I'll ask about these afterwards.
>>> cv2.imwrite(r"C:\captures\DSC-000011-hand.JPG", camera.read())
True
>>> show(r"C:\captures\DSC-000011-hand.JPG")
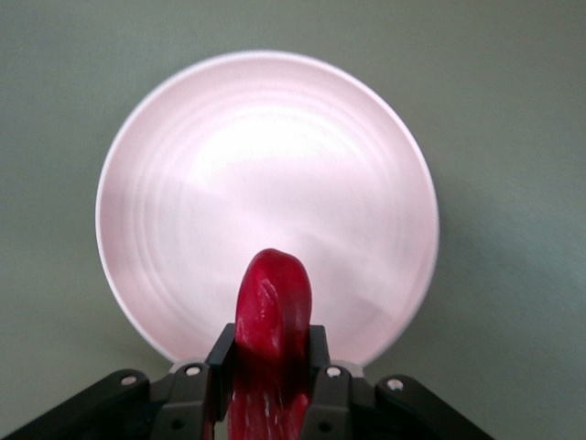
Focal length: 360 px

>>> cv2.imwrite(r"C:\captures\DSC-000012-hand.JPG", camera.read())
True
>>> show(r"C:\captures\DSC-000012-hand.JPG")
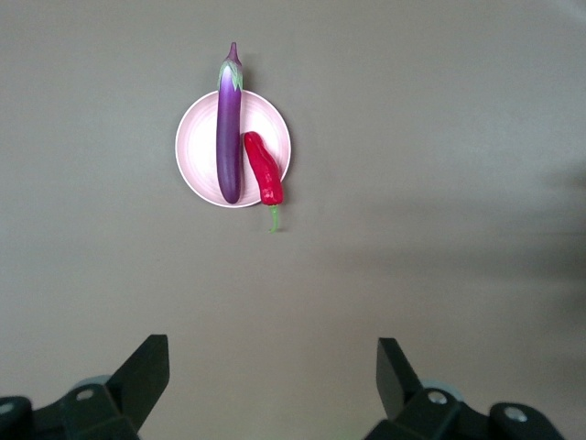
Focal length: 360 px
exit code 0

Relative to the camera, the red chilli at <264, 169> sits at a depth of 58.4 cm.
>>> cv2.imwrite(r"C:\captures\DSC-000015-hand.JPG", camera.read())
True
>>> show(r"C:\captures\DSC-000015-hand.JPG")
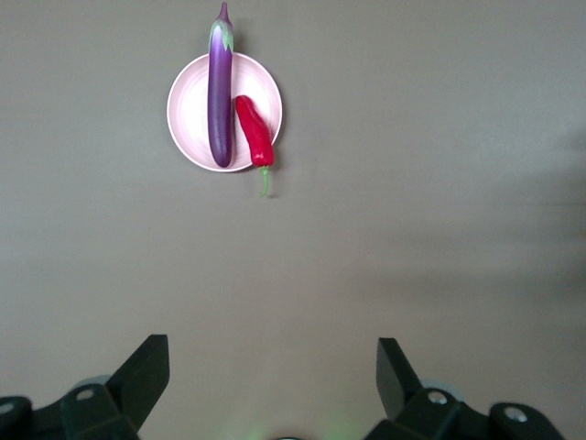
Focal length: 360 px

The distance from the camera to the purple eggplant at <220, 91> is 56.7 cm.
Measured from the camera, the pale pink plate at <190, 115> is 62.5 cm away.
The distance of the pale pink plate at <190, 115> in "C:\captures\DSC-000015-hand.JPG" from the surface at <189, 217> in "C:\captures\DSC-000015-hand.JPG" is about 18.4 cm.
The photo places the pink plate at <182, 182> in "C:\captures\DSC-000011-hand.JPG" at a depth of 22.4 cm.
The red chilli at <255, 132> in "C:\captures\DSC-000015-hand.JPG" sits 57.7 cm from the camera.
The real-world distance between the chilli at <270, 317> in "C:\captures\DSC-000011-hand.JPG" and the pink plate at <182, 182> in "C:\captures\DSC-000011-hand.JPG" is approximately 12.4 cm.
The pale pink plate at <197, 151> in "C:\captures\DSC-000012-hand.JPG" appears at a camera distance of 62.8 cm.
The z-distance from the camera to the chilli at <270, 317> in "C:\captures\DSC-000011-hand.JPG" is 13.7 cm.
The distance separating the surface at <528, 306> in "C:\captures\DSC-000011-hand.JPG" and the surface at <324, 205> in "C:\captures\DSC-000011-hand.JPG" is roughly 15.3 cm.
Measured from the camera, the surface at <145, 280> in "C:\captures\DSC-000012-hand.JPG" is 67.8 cm away.
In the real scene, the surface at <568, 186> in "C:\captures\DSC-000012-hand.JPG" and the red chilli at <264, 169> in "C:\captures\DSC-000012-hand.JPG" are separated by 52.3 cm, point to point.
